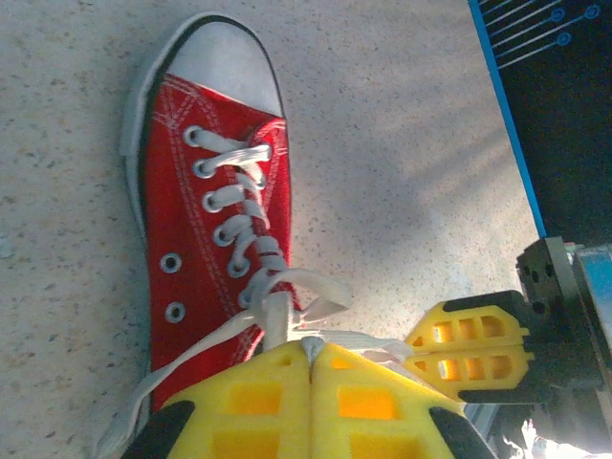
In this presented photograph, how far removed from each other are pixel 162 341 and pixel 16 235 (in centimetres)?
7.3

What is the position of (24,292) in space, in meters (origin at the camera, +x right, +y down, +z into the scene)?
(-0.113, 0.025, 0.148)

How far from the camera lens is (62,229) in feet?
0.527

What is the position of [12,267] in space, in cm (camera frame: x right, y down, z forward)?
(-11.7, 1.5, 14.7)

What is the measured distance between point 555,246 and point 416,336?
0.081 meters

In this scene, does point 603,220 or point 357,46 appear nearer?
point 357,46

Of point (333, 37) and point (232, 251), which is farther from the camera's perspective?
point (333, 37)

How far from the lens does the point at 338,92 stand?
31.0 cm

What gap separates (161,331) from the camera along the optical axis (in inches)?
5.93

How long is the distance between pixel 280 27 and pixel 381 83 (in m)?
0.123

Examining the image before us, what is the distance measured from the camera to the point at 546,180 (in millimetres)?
648

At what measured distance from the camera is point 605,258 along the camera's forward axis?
0.130 meters

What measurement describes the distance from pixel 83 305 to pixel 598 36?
0.726 metres

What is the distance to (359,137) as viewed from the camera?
318 millimetres

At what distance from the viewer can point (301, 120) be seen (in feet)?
0.897

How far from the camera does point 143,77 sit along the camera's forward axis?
164 millimetres

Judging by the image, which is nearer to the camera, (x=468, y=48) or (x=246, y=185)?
(x=246, y=185)
